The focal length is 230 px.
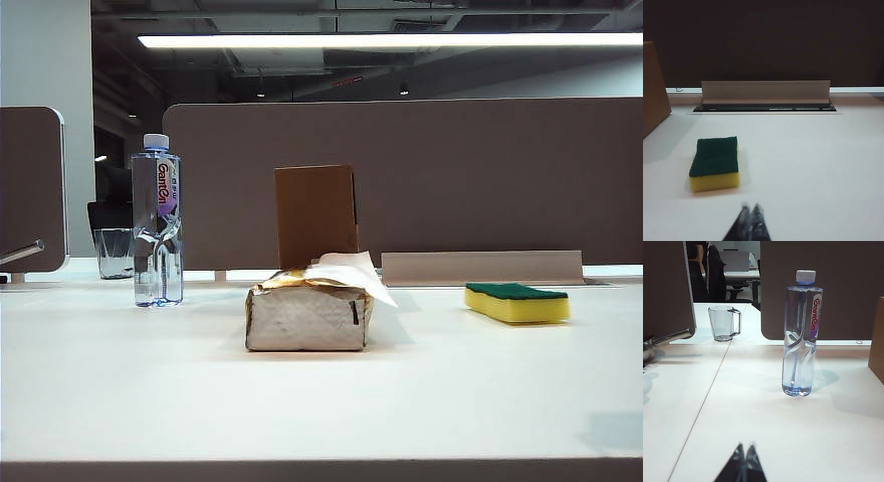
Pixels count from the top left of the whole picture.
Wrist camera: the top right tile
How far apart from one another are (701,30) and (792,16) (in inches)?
9.75

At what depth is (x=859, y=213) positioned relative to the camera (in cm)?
29.2

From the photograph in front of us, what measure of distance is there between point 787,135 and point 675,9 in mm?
445

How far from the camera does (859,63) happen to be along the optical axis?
650mm

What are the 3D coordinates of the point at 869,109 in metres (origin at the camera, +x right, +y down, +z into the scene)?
(0.279, -0.030, 0.592)

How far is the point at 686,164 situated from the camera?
0.401m

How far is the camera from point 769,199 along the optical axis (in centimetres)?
31.9

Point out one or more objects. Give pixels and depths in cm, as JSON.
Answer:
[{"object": "yellow sponge", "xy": [715, 163], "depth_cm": 35.0}]

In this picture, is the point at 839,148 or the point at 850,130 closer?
the point at 839,148

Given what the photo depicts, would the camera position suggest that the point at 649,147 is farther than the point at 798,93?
No

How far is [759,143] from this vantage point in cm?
45.2

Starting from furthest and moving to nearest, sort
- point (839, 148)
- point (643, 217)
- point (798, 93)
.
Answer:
point (798, 93), point (839, 148), point (643, 217)

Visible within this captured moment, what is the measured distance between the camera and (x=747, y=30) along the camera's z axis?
2.046 feet

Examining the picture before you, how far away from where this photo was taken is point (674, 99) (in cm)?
68.7

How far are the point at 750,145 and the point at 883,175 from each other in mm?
237

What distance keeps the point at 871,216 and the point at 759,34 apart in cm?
51.5

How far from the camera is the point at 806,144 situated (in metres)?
0.444

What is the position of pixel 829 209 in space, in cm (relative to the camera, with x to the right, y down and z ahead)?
(8.8, 11.8, 30.0)
